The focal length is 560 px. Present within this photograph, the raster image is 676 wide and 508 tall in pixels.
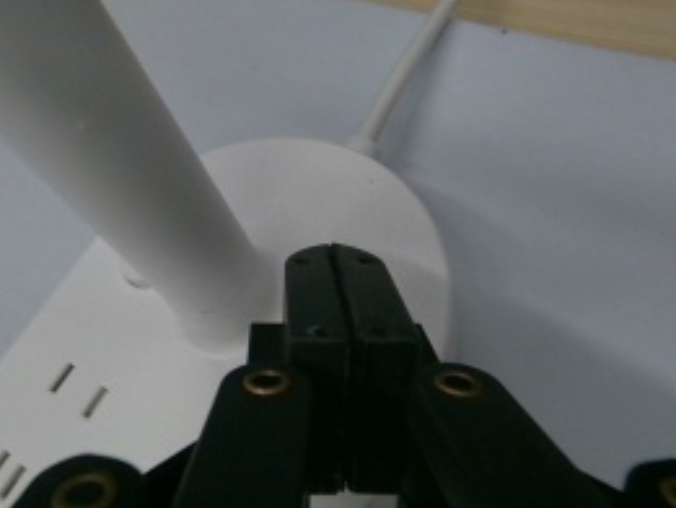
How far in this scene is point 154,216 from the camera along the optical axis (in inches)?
3.46

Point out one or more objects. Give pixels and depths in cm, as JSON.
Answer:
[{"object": "upright stem", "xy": [112, 172], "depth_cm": 7.7}]

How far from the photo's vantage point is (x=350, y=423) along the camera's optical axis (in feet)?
0.253

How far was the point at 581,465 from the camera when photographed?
129mm

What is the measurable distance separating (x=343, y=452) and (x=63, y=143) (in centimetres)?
5.7

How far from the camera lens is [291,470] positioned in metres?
0.055

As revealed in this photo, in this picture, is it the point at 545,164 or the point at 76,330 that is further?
the point at 545,164

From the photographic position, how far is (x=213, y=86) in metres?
0.213

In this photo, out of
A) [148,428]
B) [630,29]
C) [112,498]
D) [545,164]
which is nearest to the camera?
[112,498]

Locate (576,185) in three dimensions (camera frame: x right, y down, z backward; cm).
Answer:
(6.4, -1.9, -16.2)

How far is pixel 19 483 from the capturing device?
0.118 meters

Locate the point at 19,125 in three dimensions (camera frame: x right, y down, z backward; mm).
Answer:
(-40, -16, -66)

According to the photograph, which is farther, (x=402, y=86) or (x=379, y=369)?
(x=402, y=86)

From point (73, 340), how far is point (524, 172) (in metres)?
0.131

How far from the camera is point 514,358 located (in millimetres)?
142

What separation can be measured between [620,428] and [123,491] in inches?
4.45

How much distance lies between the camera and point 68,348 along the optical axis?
13.3 cm
